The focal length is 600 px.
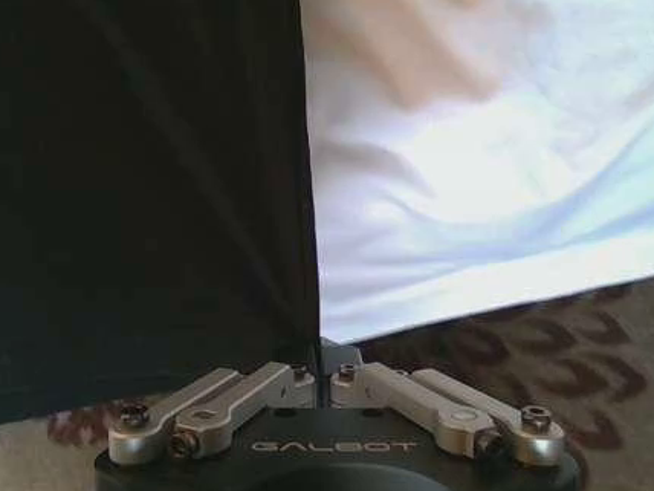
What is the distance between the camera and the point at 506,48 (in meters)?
0.270

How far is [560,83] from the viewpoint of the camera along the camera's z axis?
271mm

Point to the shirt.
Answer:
(48, 124)

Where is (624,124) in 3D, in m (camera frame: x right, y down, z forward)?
(0.133, -0.055, 0.276)

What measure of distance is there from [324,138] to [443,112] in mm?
59

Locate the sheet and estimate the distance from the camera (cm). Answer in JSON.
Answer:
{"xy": [535, 107], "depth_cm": 27.7}

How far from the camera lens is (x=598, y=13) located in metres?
0.257

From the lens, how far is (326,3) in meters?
0.284

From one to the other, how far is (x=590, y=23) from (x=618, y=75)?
0.026 meters

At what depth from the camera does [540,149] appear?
28.5 centimetres

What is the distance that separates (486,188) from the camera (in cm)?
29.9

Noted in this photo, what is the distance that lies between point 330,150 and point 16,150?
16.0cm

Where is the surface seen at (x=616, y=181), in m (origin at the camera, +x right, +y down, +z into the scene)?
(0.137, -0.031, 0.293)

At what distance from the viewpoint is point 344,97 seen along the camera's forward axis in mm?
293

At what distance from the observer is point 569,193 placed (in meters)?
0.295
